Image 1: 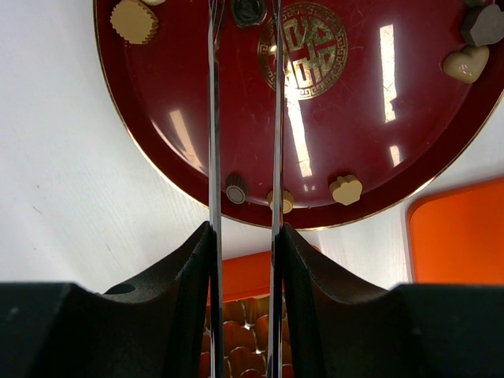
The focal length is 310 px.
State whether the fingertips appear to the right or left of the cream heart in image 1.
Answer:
left
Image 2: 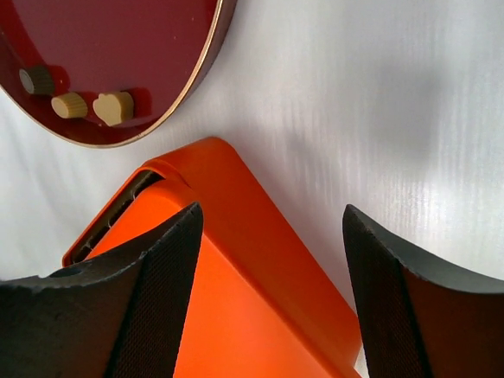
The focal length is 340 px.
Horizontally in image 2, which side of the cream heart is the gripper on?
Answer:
right
